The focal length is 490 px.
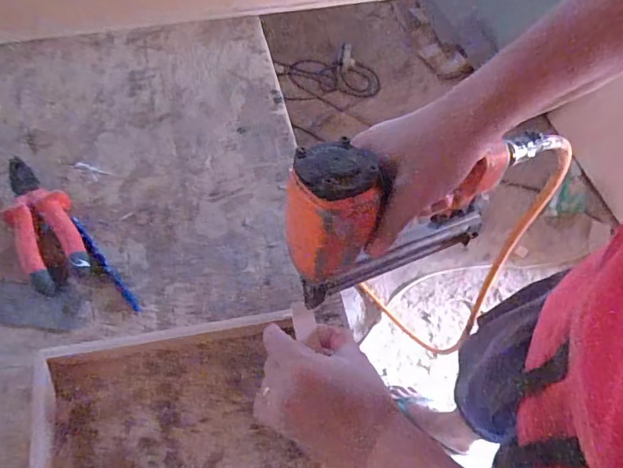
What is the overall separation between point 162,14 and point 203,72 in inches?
4.39

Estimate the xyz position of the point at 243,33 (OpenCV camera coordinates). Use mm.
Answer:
(-98, -289, 699)

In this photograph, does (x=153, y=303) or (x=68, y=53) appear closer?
(x=153, y=303)

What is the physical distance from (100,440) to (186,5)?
563mm

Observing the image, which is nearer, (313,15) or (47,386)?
(47,386)

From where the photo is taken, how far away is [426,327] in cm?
134.6

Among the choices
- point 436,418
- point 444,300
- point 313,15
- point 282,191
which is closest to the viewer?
point 282,191

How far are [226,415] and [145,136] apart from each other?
0.35 meters

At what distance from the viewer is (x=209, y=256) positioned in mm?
519

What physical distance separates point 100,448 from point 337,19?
662 mm

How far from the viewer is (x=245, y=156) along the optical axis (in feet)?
1.94

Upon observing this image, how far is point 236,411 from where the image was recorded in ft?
1.47

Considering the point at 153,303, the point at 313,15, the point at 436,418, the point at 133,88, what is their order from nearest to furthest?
1. the point at 153,303
2. the point at 133,88
3. the point at 313,15
4. the point at 436,418

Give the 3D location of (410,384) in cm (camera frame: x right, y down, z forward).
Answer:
(25.6, 38.9, 125.4)

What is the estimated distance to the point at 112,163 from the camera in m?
0.57

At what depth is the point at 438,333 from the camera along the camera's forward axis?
4.376 feet

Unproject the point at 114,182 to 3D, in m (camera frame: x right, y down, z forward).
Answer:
(-0.224, -0.058, 0.552)

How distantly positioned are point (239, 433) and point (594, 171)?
150.6cm

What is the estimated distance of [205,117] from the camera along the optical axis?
614mm

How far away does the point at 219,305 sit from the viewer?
493mm

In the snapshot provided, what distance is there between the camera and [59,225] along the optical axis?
509 mm

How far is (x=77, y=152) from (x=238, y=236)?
0.723 feet

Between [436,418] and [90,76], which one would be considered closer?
[90,76]
